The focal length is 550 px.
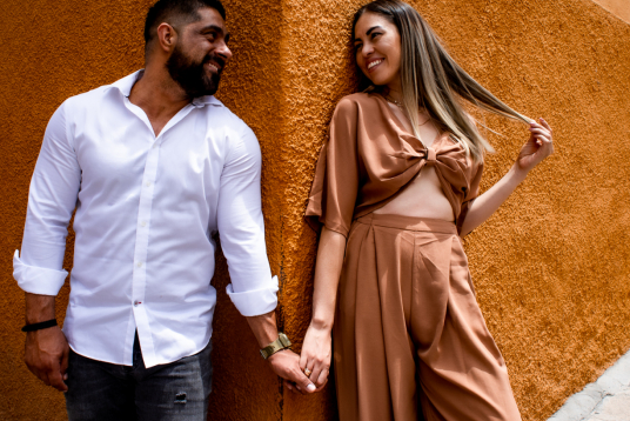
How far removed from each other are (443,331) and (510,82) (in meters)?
1.50

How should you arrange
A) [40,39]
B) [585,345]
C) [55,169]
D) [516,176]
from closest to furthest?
[55,169], [516,176], [40,39], [585,345]

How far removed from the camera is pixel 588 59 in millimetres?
3317

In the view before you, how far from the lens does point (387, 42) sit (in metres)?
1.83

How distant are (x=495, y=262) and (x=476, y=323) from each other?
897 mm

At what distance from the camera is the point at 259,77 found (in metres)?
1.81

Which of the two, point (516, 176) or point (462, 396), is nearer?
point (462, 396)

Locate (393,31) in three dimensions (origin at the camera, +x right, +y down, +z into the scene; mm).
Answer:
(254, -586, 1853)

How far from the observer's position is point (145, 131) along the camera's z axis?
160 centimetres

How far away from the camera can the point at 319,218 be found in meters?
1.79

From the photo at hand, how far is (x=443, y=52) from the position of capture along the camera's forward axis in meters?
1.97

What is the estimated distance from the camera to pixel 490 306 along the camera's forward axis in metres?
2.62

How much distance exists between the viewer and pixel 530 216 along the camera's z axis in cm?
292

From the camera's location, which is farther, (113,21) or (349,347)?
(113,21)

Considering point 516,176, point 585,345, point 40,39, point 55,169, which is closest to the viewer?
point 55,169

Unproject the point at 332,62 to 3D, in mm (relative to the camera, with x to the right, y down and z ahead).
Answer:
(55, -497, 1892)

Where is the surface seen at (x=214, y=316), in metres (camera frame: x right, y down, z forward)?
(-0.37, 0.39, 1.98)

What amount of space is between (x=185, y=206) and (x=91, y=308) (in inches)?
16.9

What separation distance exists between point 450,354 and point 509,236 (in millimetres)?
1184

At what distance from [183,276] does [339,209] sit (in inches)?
20.5

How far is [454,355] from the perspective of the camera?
1.74m

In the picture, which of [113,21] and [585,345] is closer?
[113,21]

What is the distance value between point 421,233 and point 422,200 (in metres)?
0.11
